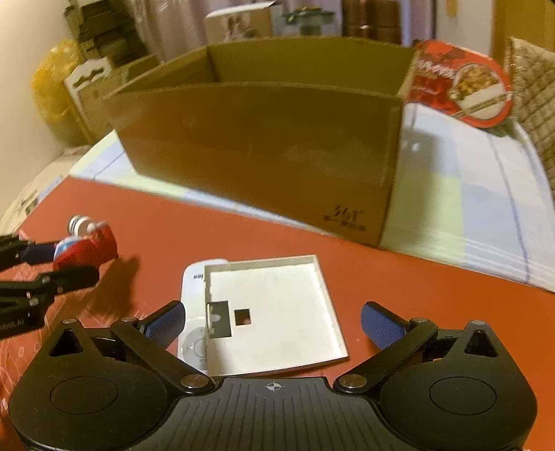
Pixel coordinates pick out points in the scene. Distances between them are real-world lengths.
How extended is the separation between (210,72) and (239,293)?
0.383 meters

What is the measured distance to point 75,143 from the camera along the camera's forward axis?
1.245 m

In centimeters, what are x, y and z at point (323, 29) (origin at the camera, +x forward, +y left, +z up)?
(39.0, -8.5, 35.6)

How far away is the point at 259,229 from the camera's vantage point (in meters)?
0.249

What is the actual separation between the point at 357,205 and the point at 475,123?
1.134ft

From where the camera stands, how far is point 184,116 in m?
0.212

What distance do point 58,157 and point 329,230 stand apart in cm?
181.2

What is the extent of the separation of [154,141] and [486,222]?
36.1cm

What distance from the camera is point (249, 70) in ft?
1.226

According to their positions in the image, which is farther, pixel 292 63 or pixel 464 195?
pixel 292 63

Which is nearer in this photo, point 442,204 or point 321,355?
point 321,355

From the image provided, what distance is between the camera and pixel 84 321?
0.644 feet

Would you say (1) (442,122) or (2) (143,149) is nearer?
(2) (143,149)

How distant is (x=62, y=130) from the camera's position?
119.2 cm

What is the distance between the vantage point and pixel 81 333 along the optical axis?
65 mm

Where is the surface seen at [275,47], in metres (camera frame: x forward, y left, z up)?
(0.327, 0.002, 0.256)

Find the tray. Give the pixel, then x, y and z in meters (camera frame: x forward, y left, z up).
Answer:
(274, 314), at (0.180, 0.002, -0.061)

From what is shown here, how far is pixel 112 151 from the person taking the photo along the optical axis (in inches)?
16.91
